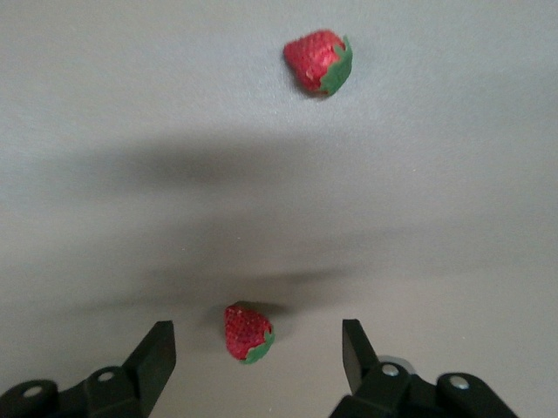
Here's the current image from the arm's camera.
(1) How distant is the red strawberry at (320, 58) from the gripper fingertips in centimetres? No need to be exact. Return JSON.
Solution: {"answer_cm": 14}
